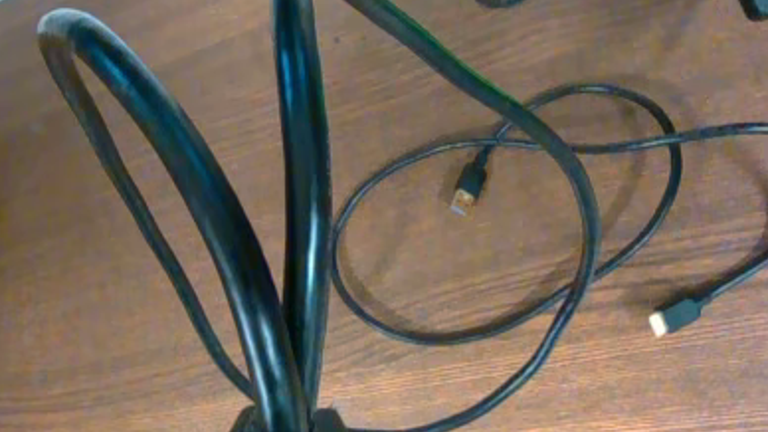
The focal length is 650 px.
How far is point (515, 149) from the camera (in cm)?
40.8
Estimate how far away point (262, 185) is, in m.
0.480
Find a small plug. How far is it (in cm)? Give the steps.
Position in the image: (677, 314)
Edge pixels: (652, 327), (699, 304)
Apparent size = √((699 − 652)² + (327 − 304)²) = 52 px
Real size ≈ 2.7 cm
Depth = focal length × real size ÷ apparent size = 650 × 2.7 ÷ 52 = 33.8 cm
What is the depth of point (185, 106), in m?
0.526
